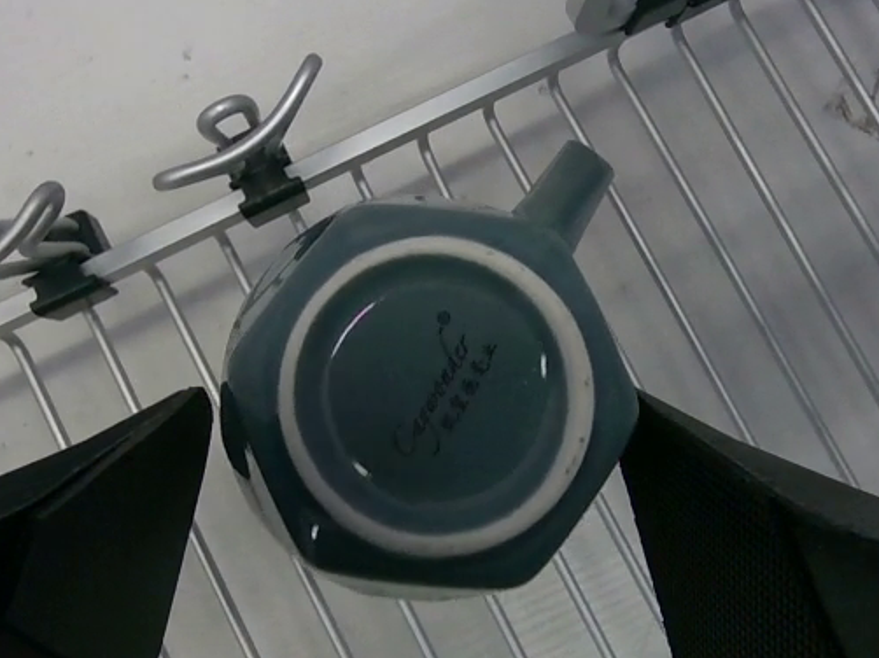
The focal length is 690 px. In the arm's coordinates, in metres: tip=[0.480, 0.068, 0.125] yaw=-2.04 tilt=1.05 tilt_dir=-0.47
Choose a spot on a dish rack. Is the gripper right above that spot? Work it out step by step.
Dish rack: at (822, 196)
Where the gripper would land: (408, 394)
Gap right in the image ~ 0.165 m
Gap up in the image ~ 0.085 m
Image right, in the arm's axes = (cos(yaw), sin(yaw)) = (cos(-2.04), sin(-2.04)) = (-0.452, -0.892)
Image up, in the arm's axes = (-sin(yaw), cos(yaw)) = (0.892, -0.452)
Move = gap right * image right + gap up * image up = 0.165 * (-0.452, -0.892) + 0.085 * (0.892, -0.452) = (0.001, -0.186) m
Target = tip + move = (0.480, 0.068) + (0.001, -0.186) = (0.481, -0.118) m
Length of the move = sqrt(0.001**2 + (-0.186)**2) = 0.186 m
Lined up (within 0.02 m)? 0.186 >= 0.02, so no
